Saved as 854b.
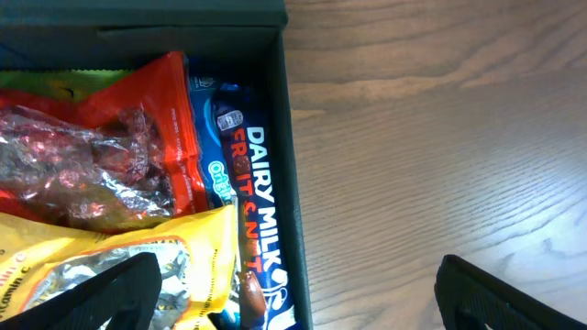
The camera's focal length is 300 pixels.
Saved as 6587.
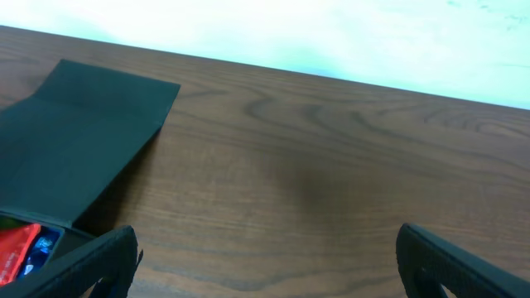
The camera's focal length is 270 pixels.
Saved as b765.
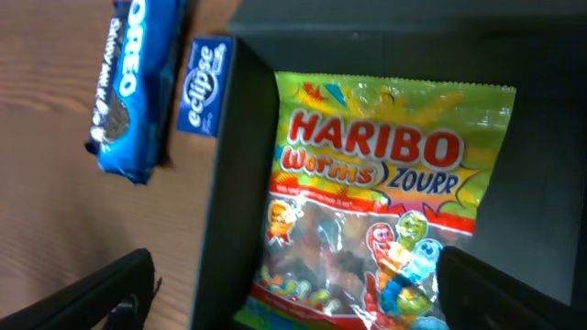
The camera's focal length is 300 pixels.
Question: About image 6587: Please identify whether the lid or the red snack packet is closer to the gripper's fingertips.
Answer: the red snack packet

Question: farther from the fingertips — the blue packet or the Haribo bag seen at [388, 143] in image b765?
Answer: the blue packet

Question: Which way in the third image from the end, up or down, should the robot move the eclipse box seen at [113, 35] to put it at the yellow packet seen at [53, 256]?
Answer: down

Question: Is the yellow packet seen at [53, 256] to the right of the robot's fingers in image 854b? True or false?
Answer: false

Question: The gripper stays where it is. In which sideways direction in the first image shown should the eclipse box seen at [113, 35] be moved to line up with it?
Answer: right

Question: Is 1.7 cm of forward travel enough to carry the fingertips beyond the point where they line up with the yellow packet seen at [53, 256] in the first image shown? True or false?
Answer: false

